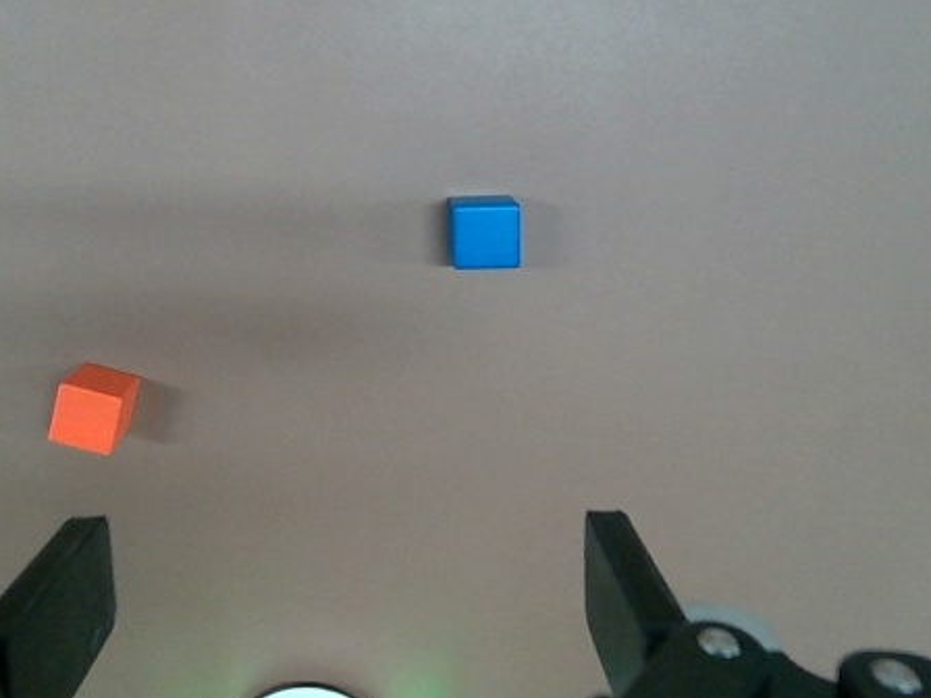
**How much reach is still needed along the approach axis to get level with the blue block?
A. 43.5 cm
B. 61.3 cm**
A

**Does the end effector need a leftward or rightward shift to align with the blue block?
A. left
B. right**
B

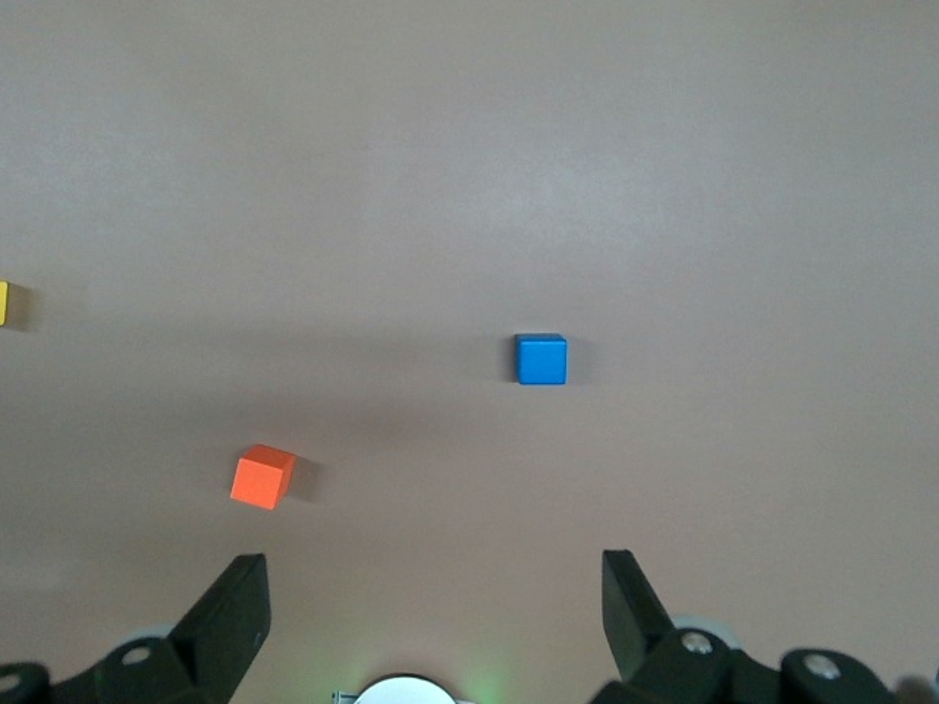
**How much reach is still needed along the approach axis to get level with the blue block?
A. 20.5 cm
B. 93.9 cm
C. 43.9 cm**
C

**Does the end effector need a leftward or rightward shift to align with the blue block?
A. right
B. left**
A

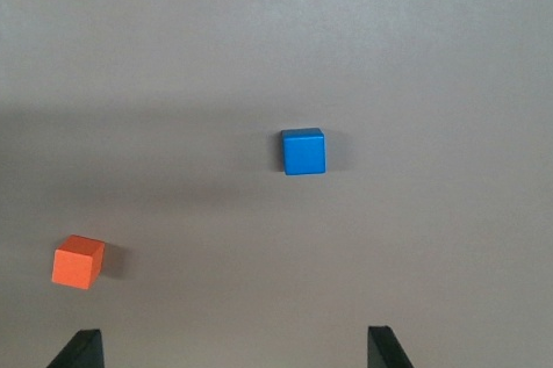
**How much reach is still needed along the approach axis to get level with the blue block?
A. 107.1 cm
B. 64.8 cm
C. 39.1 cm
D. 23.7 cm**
C

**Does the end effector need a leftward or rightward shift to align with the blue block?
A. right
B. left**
A

